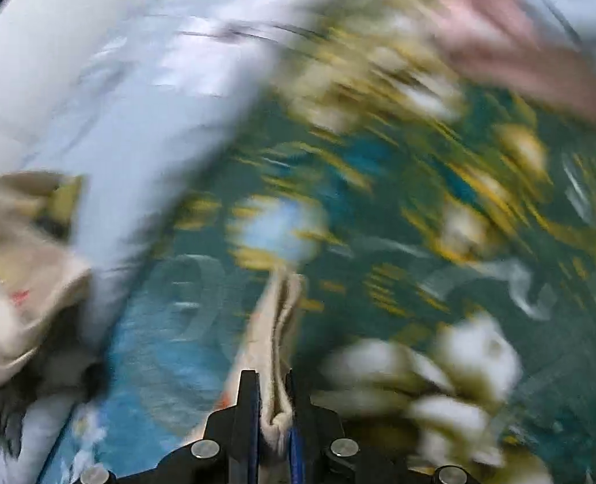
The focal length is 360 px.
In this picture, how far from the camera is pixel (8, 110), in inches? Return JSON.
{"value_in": 43.1}
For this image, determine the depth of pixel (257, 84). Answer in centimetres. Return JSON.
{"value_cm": 32.9}
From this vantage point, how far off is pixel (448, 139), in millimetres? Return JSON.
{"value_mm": 224}
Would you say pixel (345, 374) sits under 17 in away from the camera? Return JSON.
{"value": true}
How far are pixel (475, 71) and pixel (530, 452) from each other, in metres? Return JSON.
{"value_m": 0.255}
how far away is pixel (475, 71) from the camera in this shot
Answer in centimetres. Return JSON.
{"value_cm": 22.5}
